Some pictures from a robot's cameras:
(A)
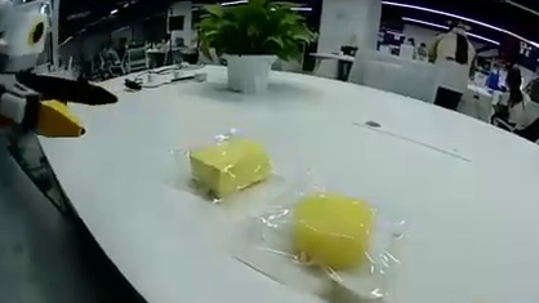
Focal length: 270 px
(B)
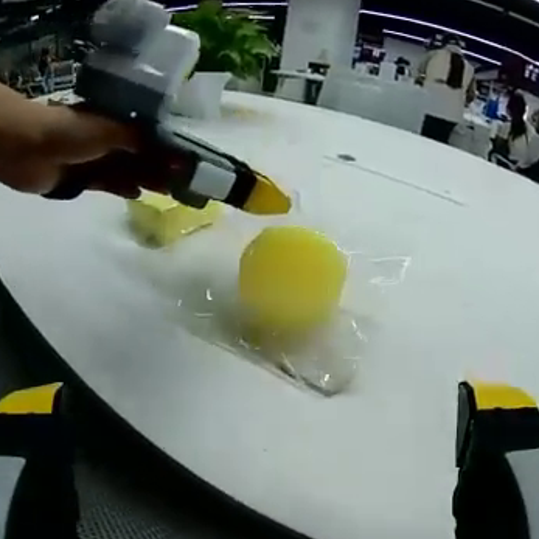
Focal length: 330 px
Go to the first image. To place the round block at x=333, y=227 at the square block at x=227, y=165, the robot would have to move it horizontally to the left in the image.
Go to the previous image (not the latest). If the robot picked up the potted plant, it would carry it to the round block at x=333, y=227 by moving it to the right in the frame.
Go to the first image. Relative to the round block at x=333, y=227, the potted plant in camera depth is farther.
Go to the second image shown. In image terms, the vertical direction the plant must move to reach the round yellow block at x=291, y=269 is down.
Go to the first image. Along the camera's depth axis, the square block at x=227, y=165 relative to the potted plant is closer.
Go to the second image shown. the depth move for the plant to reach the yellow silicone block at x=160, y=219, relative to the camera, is closer
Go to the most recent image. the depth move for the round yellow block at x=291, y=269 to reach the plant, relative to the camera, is farther
